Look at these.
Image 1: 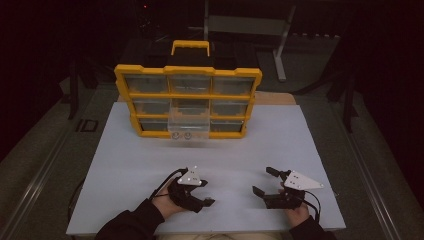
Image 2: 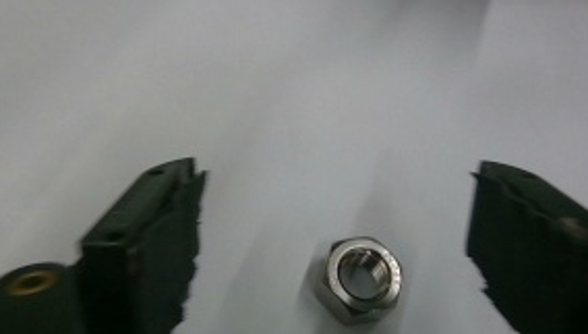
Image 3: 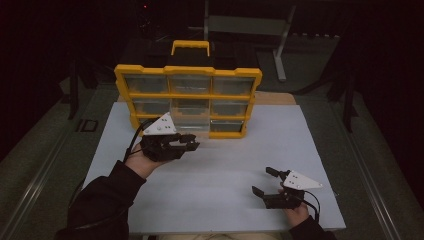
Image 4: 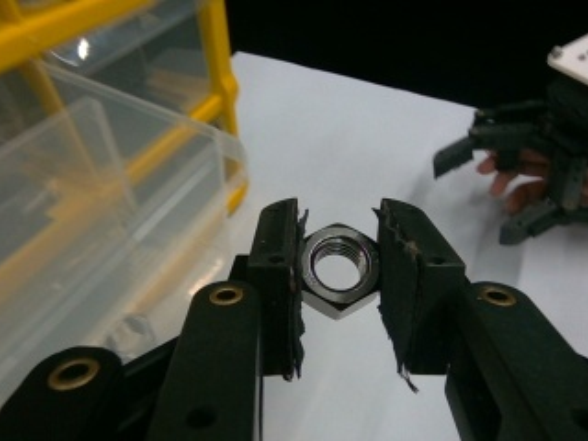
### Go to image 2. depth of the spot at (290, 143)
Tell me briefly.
The depth is 15.2 centimetres.

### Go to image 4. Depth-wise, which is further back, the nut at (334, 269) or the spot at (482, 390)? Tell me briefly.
I'd go with the nut at (334, 269).

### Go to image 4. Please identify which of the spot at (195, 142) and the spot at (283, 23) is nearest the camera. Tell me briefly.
It looks like the spot at (195, 142) is nearer.

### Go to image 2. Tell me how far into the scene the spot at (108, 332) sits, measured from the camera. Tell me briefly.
Depth: 6.7 centimetres.

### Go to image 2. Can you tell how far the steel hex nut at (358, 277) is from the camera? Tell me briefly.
I'd say 12.5 centimetres.

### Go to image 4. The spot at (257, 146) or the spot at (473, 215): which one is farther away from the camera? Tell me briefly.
My answer is the spot at (257, 146).

